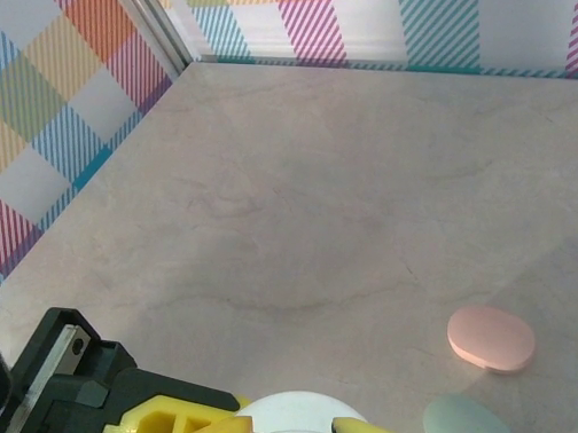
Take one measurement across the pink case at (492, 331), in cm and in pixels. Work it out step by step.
True span ≈ 4.4 cm
Opposite edges: (481, 367), (500, 309)
Span in pixels = √((500 - 481)² + (367 - 309)²) = 61 px
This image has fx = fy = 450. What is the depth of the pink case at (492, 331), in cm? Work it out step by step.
Distance from the camera = focal length × true span / span in pixels = 450 × 4.4 / 61 = 32.5 cm
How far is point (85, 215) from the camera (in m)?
0.636
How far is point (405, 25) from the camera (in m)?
0.520
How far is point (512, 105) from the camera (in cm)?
45.6
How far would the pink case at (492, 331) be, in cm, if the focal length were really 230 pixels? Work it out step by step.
Distance from the camera = focal length × true span / span in pixels = 230 × 4.4 / 61 = 16.6 cm
